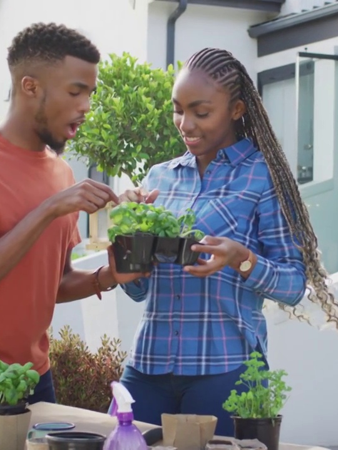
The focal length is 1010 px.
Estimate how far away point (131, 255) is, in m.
2.609
